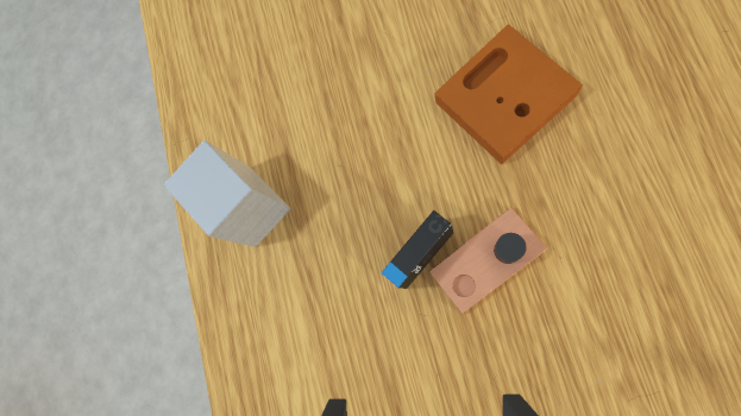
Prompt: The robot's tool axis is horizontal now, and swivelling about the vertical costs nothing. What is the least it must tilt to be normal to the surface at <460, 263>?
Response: Approx. 90 deg.

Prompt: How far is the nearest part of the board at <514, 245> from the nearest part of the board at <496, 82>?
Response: Approx. 0.04 metres.

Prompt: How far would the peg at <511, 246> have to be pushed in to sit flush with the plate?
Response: Approx. 0.02 metres.

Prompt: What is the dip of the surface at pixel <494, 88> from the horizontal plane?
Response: Approx. 0 deg.

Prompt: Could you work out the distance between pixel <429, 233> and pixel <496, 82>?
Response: Approx. 0.13 metres.

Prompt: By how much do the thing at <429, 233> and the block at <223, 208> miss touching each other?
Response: Approx. 0.11 metres.

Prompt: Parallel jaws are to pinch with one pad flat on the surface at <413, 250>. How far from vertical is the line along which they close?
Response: Approx. 0 deg.

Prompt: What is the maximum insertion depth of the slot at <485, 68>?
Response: Approx. 0.01 metres.

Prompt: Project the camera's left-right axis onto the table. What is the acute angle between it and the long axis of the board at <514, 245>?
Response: Approx. 37 deg.

